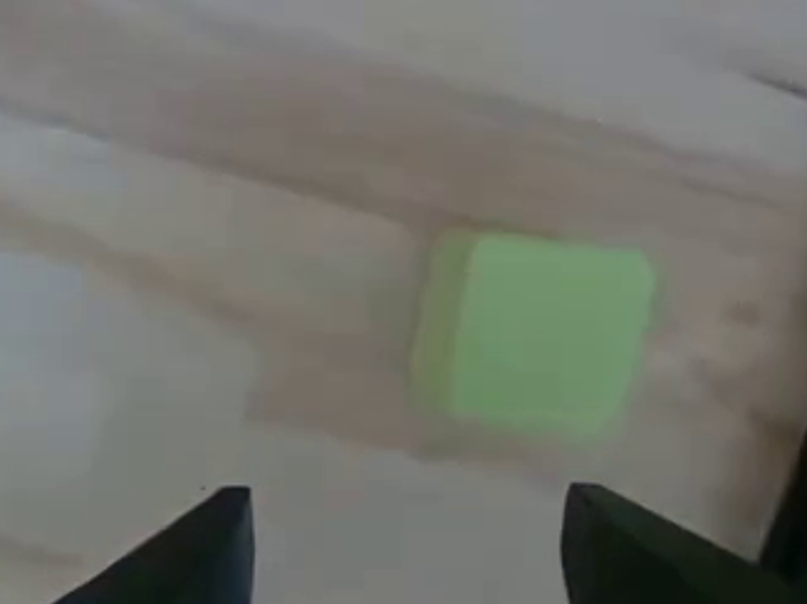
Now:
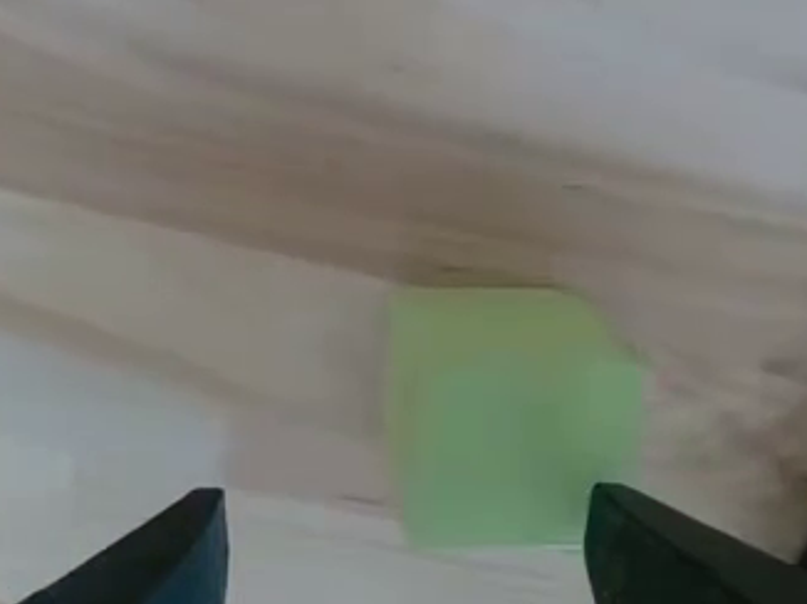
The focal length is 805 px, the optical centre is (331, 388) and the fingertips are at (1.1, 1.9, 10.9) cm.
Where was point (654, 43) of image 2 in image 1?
[617, 36]
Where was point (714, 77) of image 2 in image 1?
[667, 65]
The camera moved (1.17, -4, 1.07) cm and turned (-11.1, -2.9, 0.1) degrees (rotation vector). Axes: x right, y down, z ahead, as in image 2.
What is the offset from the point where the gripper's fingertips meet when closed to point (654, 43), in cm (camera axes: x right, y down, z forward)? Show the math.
In image 1: (617, 36)
Lens distortion: small
Corrected for the turn = (617, 36) rotated by (11.1, 2.9, -0.1) degrees = (700, -181)
Shift in y = -181 - 43 = -224 px
Pixels from centre = -181 - 388 = -569 px
Depth = (focal length * move down - pixels from centre * move ahead) / shift = (805 * (-4) - (-569) * 1.07) / (-224) = (-3220 - (-608.83)) / (-224) = -2611.17 / (-224) = 11.7 cm
Right of the camera = (x - centre x) * depth / focal length = (654 - 331) * 11.7 / 805 = 4.7 cm
Down from the camera = (y - centre y) * depth / focal length = (43 - 388) * 11.7 / 805 = -5.0 cm
Offset = (right, down, depth) - fingertips = (4.7, -5.0, 11.7) - (1.1, 1.9, 10.9) = (3.6, -6.9, 0.8) cm
Is that point where the fingertips would close? no
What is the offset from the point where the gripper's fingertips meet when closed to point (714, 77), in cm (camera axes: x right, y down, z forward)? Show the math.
In image 1: (667, 65)
Lens distortion: small
Corrected for the turn = (667, 65) rotated by (11.1, 2.9, -0.1) degrees = (755, -146)
Shift in y = -146 - 77 = -223 px
Pixels from centre = -146 - 388 = -534 px
Depth = (focal length * move down - pixels from centre * move ahead) / shift = (805 * (-4) - (-534) * 1.07) / (-223) = (-3220 - (-571.38)) / (-223) = -2648.62 / (-223) = 11.9 cm
Right of the camera = (x - centre x) * depth / focal length = (714 - 331) * 11.9 / 805 = 5.7 cm
Down from the camera = (y - centre y) * depth / focal length = (77 - 388) * 11.9 / 805 = -4.6 cm
Offset = (right, down, depth) - fingertips = (5.7, -4.6, 11.9) - (1.1, 1.9, 10.9) = (4.6, -6.5, 1.0) cm
Is that point where the fingertips would close? no
